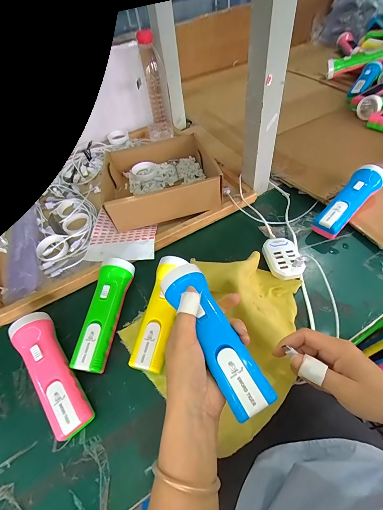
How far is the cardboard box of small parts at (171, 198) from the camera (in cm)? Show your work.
Edge pixels: (101, 198), (220, 168)
Actual span ≈ 24.7 cm
Span in the image = √((220 - 101)² + (198 - 168)²) = 123 px
Focal length ≈ 260 px
Depth = focal length · actual span / span in the image = 260 · 24.7 / 123 = 52.2 cm
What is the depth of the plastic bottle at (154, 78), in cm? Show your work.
Edge pixels: (145, 29), (162, 139)
Actual span ≈ 26.8 cm
Span in the image = √((162 - 145)² + (139 - 29)²) = 111 px
Depth = focal length · actual span / span in the image = 260 · 26.8 / 111 = 62.8 cm
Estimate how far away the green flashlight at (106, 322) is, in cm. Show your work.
Edge pixels: (121, 259), (85, 372)
Actual span ≈ 17.2 cm
Span in the image = √((121 - 85)² + (372 - 259)²) = 119 px
Depth = focal length · actual span / span in the image = 260 · 17.2 / 119 = 37.6 cm
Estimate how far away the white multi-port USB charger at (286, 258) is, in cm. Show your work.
Edge pixels: (265, 260), (303, 260)
Actual span ≈ 6.3 cm
Span in the image = 303 - 265 = 38 px
Depth = focal length · actual span / span in the image = 260 · 6.3 / 38 = 43.1 cm
